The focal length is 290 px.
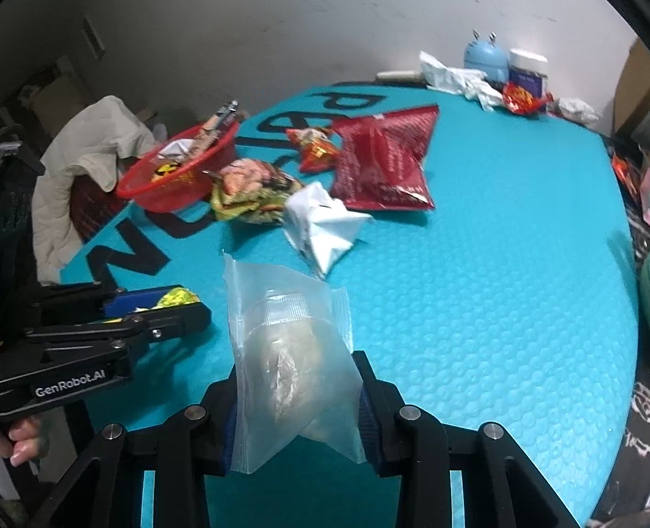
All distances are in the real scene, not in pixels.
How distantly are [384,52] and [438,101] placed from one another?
9.37 inches

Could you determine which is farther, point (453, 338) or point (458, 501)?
point (453, 338)

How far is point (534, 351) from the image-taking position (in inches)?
4.80

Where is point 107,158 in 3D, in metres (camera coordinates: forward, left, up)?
(0.589, 0.596, 0.310)

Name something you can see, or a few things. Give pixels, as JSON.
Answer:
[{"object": "clear plastic bag", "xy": [289, 337]}]

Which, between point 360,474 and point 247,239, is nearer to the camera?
point 360,474

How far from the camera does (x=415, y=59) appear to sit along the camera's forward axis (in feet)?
1.506

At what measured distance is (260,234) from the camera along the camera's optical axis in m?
0.241

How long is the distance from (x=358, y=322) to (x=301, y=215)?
81mm

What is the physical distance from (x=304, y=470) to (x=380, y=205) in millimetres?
186

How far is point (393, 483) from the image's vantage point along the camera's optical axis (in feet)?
0.331

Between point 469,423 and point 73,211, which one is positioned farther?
point 73,211

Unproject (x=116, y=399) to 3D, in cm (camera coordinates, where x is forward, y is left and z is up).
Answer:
(15.6, 15.7, -10.1)

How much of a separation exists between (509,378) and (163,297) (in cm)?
20.5

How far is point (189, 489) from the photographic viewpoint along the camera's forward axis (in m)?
0.042

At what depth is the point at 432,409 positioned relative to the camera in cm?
12.1

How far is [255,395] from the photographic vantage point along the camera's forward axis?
80mm

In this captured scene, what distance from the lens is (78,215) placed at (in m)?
0.645
